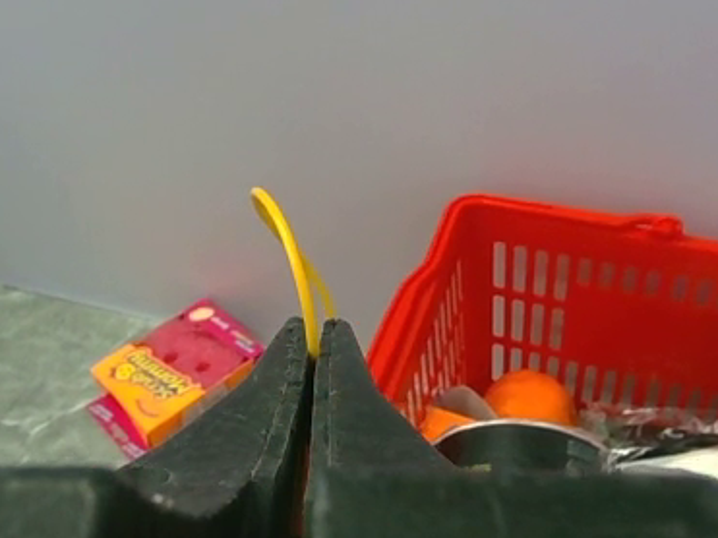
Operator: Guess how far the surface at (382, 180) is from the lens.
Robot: 59 cm
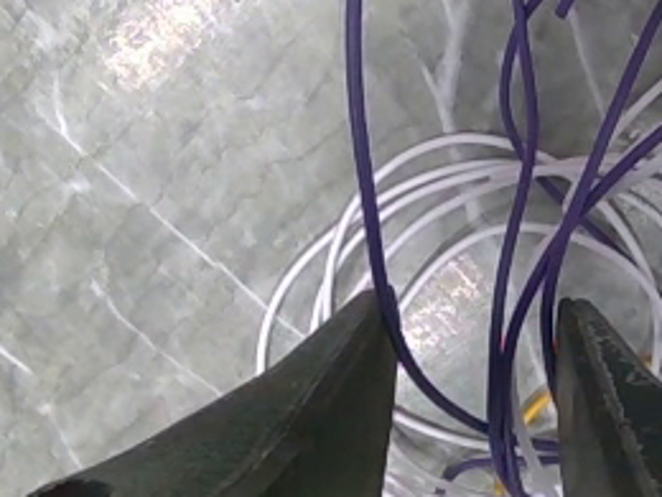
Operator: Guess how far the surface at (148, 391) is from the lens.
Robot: 22 cm
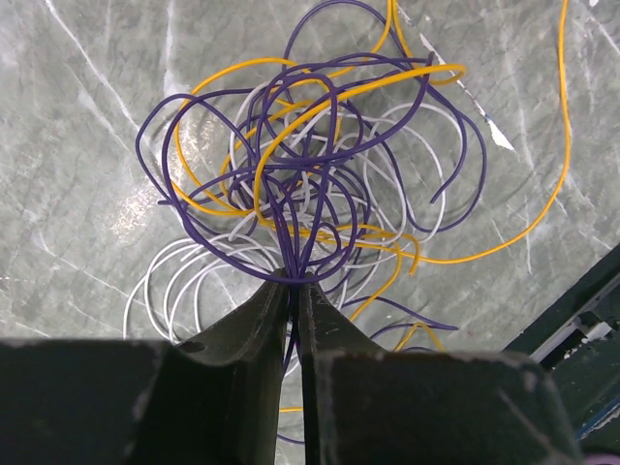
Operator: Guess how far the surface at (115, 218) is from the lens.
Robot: 21 cm
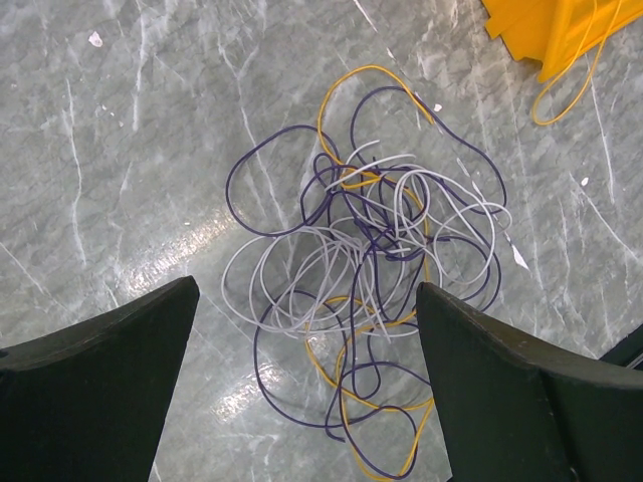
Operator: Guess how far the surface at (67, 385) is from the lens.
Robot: 8 cm
